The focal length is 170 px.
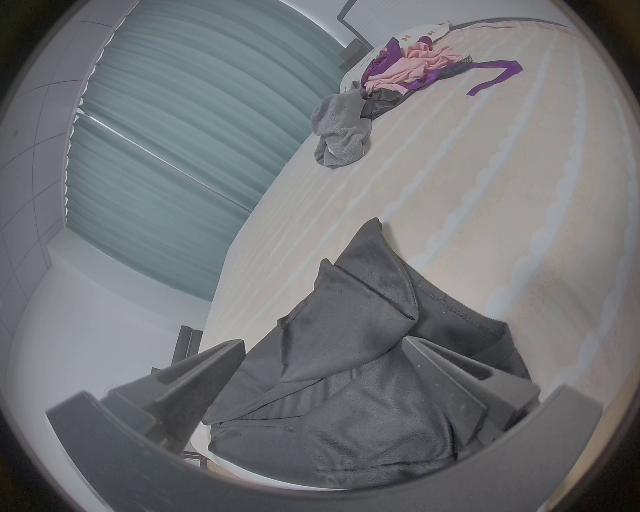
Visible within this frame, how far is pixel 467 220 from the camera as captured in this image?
0.13 meters

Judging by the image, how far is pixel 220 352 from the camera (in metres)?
0.07

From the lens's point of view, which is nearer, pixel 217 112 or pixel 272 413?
pixel 272 413

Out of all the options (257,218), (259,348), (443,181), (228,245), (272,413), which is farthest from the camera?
(228,245)

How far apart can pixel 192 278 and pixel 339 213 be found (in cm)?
249.8

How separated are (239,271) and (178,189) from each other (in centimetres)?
137.2

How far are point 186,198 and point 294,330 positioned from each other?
73.11 inches

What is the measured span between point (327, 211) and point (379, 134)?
0.685ft

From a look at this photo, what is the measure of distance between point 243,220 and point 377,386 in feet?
5.99

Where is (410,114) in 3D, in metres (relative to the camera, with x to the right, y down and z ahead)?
(0.180, -0.280, 0.260)

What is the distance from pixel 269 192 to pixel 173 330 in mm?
2179

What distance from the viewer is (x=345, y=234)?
25.2 centimetres

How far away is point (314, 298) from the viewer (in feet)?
0.72

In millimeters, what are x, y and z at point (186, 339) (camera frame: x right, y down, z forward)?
(-1664, 1041, 1705)

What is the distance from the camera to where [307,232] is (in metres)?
0.35

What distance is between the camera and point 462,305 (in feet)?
0.34

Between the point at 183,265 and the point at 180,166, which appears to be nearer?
the point at 180,166

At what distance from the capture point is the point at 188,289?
6.927 feet

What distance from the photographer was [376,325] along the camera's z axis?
13.7 centimetres

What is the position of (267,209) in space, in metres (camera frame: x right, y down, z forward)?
(-0.268, -0.234, 0.844)

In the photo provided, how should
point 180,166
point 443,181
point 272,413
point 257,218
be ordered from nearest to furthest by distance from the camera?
point 443,181, point 272,413, point 257,218, point 180,166

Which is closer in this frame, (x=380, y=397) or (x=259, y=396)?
(x=380, y=397)

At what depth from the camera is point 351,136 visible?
303mm
